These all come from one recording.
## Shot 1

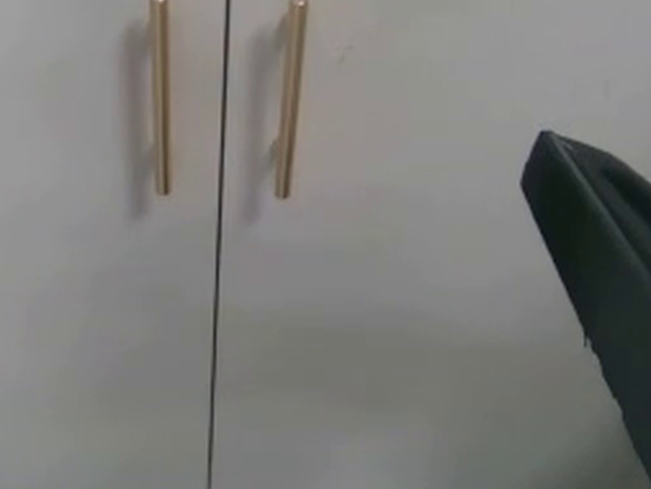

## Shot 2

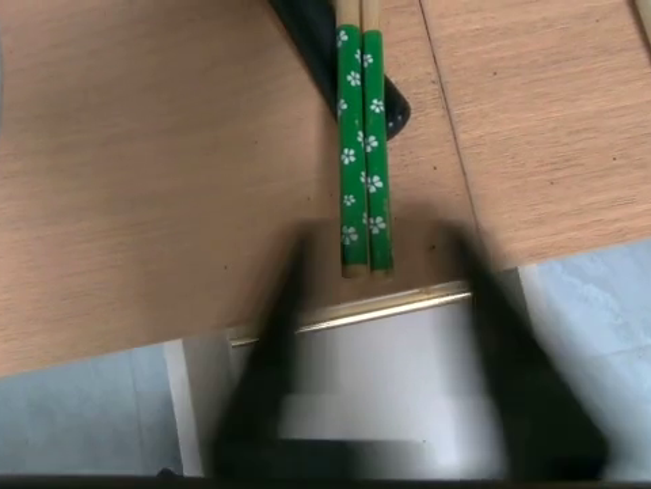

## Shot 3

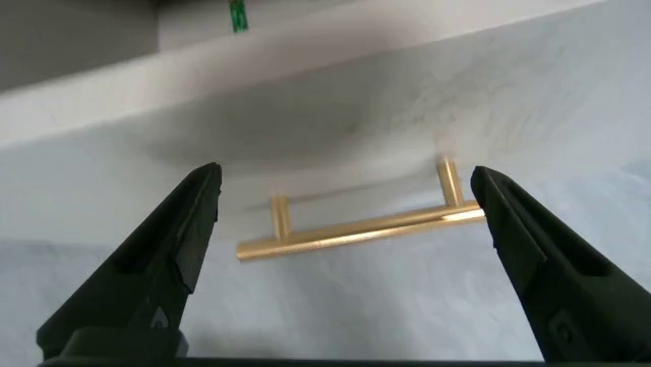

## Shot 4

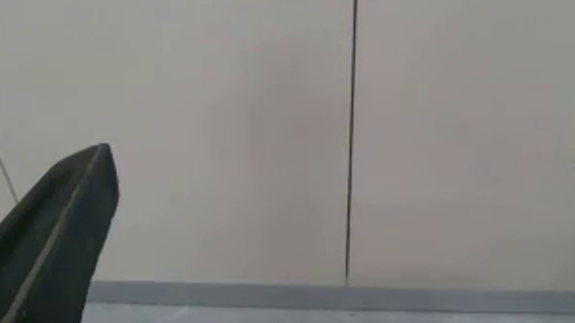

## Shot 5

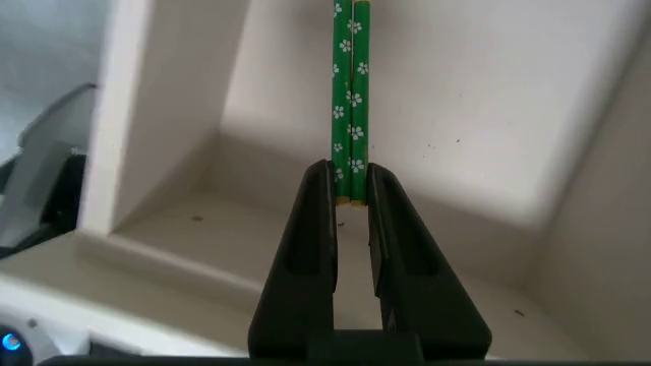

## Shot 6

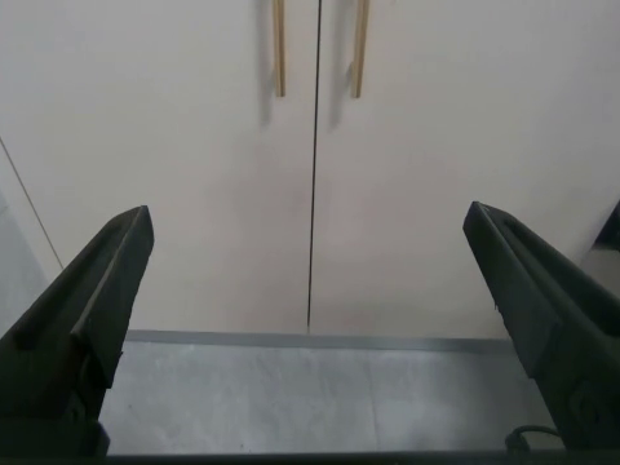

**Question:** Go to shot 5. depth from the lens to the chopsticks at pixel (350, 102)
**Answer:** 140 millimetres.

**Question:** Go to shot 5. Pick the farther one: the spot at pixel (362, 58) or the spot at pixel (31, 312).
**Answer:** The spot at pixel (31, 312).

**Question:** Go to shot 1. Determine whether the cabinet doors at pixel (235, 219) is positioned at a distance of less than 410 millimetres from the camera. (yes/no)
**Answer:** No.

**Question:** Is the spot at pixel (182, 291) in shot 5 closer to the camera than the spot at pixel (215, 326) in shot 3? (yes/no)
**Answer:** Yes.

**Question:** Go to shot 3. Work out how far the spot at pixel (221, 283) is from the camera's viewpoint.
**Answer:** 271 millimetres.

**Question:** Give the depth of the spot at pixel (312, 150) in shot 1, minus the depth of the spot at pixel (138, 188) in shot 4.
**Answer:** -156 millimetres.

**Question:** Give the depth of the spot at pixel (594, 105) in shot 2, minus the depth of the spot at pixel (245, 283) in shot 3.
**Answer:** -122 millimetres.

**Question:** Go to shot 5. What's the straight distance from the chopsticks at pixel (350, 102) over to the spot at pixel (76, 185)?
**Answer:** 524 millimetres.

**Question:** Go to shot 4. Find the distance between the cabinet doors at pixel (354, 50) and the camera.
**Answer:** 616 millimetres.

